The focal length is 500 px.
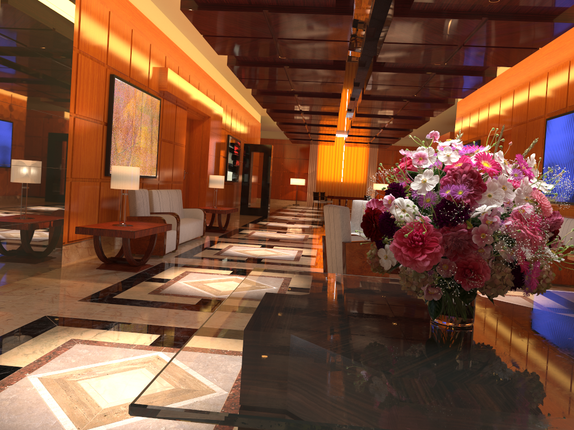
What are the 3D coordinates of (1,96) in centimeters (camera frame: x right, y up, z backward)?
(-270, 94, -471)

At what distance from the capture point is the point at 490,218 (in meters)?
1.40

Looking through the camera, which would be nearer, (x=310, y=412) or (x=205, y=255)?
(x=310, y=412)

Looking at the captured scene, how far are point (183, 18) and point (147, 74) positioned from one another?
1630mm

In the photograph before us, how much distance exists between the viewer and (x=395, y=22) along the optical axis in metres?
6.19

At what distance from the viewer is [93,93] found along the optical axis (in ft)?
21.7

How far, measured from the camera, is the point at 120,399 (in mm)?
2594

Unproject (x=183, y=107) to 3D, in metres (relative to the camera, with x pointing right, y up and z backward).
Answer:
(-2.23, 1.89, -10.65)

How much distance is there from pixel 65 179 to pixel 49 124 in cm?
74

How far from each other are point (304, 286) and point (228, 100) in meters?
13.6

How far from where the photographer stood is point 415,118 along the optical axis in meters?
14.5

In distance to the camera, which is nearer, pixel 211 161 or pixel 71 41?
pixel 71 41

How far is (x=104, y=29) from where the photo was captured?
6.80 m

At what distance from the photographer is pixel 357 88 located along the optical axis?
14802 mm

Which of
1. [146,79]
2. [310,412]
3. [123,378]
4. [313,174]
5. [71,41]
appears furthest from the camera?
[313,174]

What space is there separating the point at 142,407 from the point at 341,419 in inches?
14.8

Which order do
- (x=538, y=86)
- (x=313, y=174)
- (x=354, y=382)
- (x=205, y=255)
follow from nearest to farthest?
(x=354, y=382) < (x=205, y=255) < (x=538, y=86) < (x=313, y=174)

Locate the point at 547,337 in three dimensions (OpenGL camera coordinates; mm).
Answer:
(822, -451, -1567)

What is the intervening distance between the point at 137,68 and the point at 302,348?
755cm

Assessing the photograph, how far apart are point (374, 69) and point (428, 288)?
311 inches

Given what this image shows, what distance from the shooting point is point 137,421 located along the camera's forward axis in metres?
2.38

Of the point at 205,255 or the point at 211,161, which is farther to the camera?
the point at 211,161

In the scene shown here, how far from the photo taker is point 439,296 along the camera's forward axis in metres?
1.51
